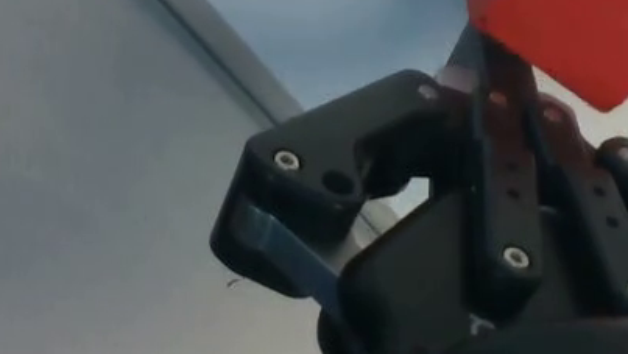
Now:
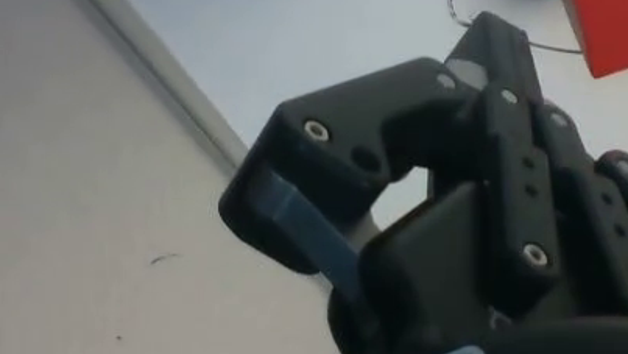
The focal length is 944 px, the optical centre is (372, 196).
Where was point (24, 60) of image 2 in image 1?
[26, 19]
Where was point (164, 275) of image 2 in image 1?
[243, 300]
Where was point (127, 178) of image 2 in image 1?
[178, 175]
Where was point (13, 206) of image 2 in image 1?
[51, 216]
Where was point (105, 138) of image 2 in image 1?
[143, 122]
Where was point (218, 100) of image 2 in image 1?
[272, 61]
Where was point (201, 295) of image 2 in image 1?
[292, 326]
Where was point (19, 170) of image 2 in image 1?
[49, 169]
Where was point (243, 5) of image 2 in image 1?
out of view
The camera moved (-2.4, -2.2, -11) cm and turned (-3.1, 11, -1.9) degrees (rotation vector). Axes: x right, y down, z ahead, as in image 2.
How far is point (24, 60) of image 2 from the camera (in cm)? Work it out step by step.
Same point in image 1: (26, 19)
Lens distortion: small
With the camera's turn undone = (26, 19) rotated by (3.1, -11, 1.9) degrees = (-196, -70)
Shift in x = -196 - 24 = -220 px
Pixels from centre = -196 - 372 = -568 px
Depth = (focal length * move right - pixels from centre * move ahead) / shift = (944 * (-2.4) - (-568) * (-11)) / (-220) = (-2265.6 - 6248) / (-220) = -8513.6 / (-220) = 38.7 cm
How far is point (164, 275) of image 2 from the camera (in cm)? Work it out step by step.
Same point in image 1: (243, 300)
Lens distortion: small
With the camera's turn undone = (243, 300) rotated by (3.1, -11, 1.9) degrees = (49, 244)
Shift in x = 49 - 164 = -115 px
Pixels from centre = 49 - 372 = -323 px
Depth = (focal length * move right - pixels from centre * move ahead) / shift = (944 * (-2.4) - (-323) * (-11)) / (-115) = (-2265.6 - 3553) / (-115) = -5818.6 / (-115) = 50.6 cm
